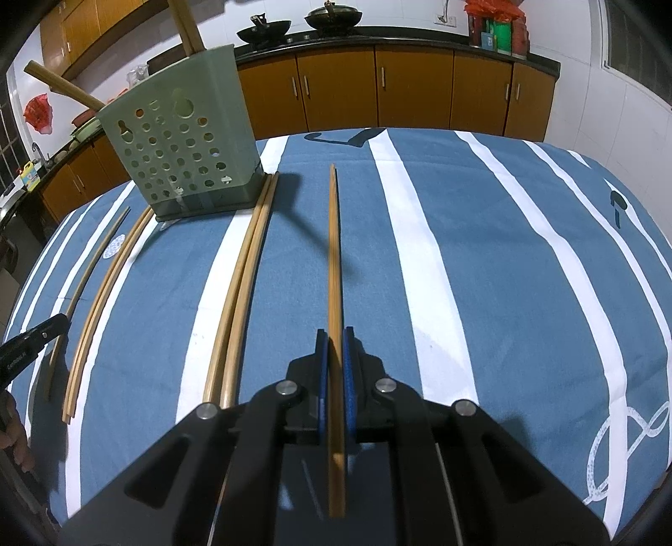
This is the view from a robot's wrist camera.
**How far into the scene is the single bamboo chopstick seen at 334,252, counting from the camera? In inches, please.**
6.7 inches

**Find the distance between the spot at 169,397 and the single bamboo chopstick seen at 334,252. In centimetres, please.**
14.1 centimetres

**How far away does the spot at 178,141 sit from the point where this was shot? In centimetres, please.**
16.0 centimetres

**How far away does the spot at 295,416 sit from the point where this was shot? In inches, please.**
2.7 inches

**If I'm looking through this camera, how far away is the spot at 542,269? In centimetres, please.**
14.5 centimetres

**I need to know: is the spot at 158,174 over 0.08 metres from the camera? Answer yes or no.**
yes

